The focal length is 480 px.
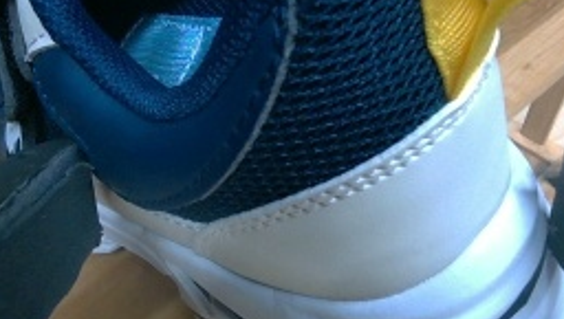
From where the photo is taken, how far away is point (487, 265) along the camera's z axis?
7.9 centimetres

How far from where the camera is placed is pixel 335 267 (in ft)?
0.25

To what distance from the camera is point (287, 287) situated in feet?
0.27

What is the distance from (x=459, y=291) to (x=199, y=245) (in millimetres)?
46

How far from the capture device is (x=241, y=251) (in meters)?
0.08

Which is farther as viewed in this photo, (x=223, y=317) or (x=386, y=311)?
(x=223, y=317)

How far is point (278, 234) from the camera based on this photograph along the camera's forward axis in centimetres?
7.4

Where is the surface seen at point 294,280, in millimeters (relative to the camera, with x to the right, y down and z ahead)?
(2, 20, 80)

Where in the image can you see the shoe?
(285, 155)

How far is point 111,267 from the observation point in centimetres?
14.7

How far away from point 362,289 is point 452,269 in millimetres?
15

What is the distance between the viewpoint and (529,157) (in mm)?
375

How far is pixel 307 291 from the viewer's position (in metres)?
0.08

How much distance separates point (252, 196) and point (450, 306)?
38 mm

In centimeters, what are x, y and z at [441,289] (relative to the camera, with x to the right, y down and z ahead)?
(2.6, 2.1, 7.8)

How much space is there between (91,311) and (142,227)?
6.0 centimetres
